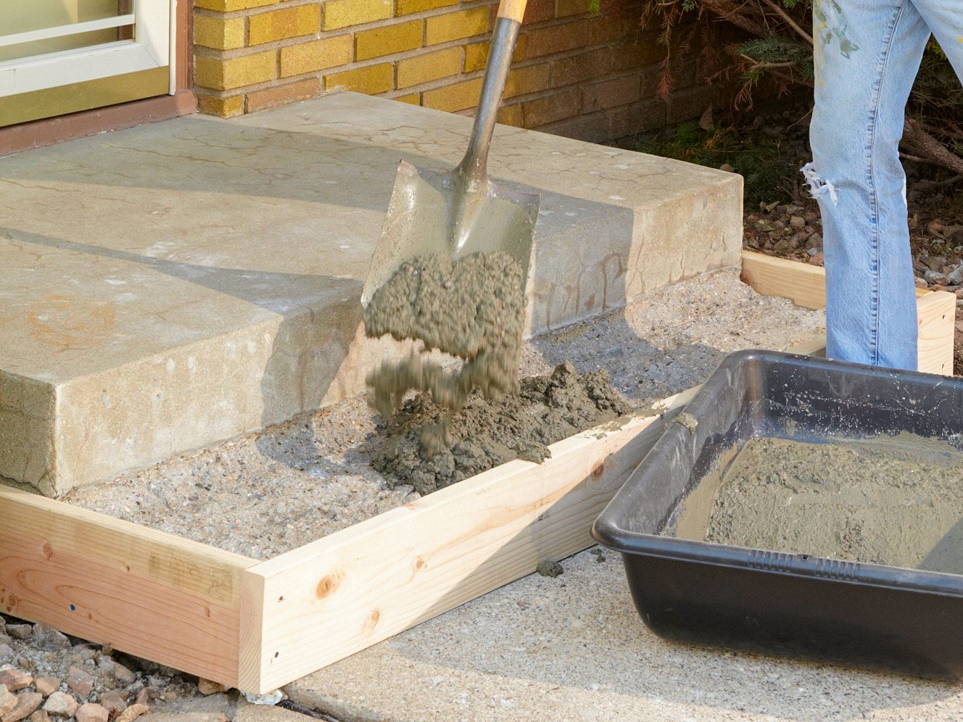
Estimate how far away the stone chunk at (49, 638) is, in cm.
482.7
